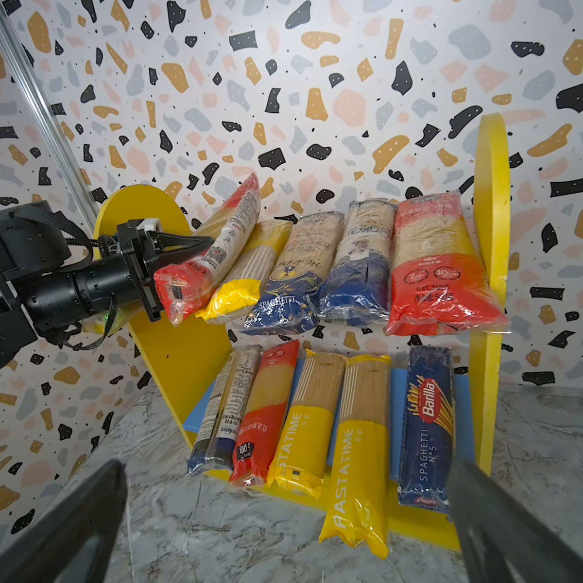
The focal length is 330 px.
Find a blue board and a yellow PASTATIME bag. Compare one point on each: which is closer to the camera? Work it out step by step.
Blue board: at (400, 375), depth: about 59.1 cm
Yellow PASTATIME bag: at (358, 521), depth: about 38.9 cm
Comparison: 38.9 < 59.1
Answer: yellow PASTATIME bag
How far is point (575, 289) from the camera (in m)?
0.59
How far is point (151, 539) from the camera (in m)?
0.60
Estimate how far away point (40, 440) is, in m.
0.77
